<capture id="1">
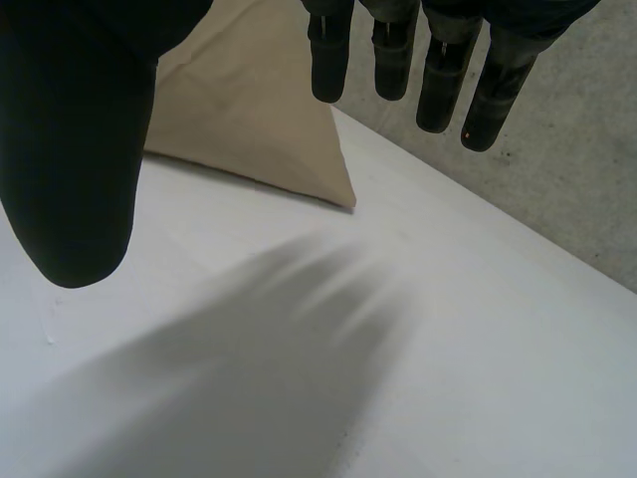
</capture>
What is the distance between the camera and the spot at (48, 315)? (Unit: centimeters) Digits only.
14.5
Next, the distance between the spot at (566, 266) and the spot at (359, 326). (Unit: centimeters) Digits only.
42.8
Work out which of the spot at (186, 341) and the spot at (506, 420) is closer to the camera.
spot at (186, 341)
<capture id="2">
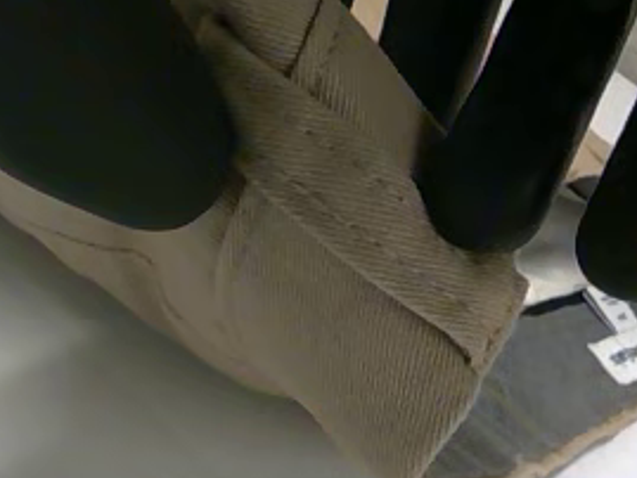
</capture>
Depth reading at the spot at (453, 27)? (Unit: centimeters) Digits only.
14.9
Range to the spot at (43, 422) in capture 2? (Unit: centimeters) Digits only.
17.6
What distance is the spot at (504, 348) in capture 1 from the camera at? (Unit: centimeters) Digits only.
26.4
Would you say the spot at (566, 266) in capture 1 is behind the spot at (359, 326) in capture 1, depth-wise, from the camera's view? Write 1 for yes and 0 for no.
1
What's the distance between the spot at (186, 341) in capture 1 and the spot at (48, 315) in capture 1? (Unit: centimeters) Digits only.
5.1
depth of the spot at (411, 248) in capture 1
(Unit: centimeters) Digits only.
33.3
